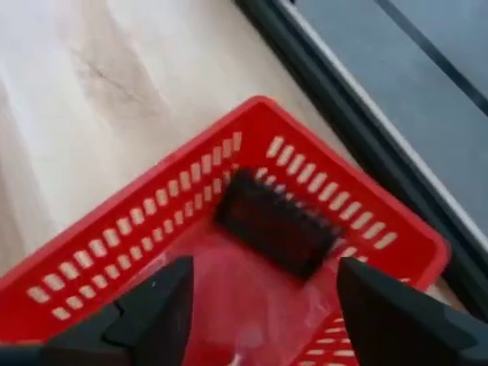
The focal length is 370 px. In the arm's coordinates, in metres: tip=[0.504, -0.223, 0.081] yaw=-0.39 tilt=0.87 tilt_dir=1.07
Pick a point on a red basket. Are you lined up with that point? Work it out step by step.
Red basket: at (207, 258)
Going straight down, the gripper lands at: (229, 329)
Gap right in the image ≈ -0.012 m
Gap up in the image ≈ 0.035 m
Image right, in the arm's axes = (cos(yaw), sin(yaw)) = (cos(-0.39), sin(-0.39)) = (0.925, -0.380)
Image up, in the arm's axes = (-sin(yaw), cos(yaw)) = (0.380, 0.925)
Move = gap right × image right + gap up × image up = -0.012 × (0.925, -0.380) + 0.035 × (0.380, 0.925) = (0.002, 0.037) m
Goal = tip + move = (0.504, -0.223) + (0.002, 0.037) = (0.506, -0.186) m
Distance to move = √(0.002² + 0.037²) = 0.037 m
Lined up (within 0.02 m)? 0.037 ≥ 0.02, so no
